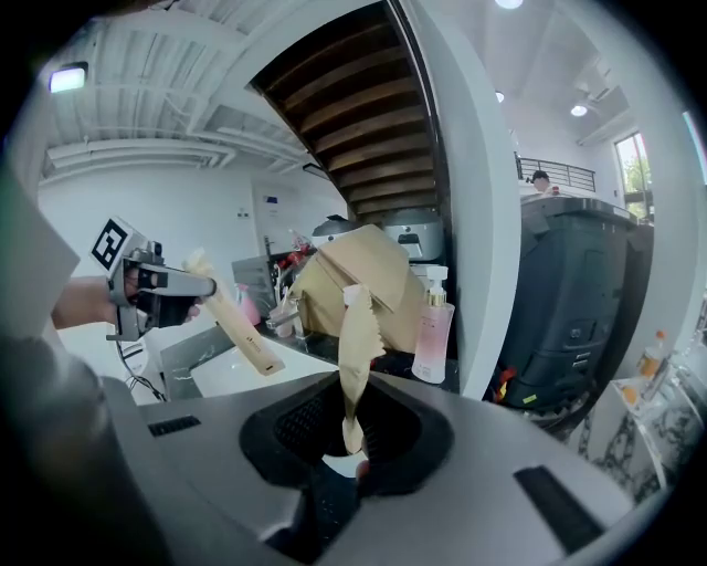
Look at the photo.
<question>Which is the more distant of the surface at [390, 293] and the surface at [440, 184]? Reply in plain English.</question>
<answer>It's the surface at [440, 184].</answer>
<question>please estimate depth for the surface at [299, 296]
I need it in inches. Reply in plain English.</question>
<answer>Approximately 21.6 inches.</answer>
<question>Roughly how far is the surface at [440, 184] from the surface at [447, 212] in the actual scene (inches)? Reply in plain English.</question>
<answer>Roughly 15.9 inches.</answer>
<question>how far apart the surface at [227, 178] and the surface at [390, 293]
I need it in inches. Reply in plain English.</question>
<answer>The distance is about 111.1 inches.</answer>
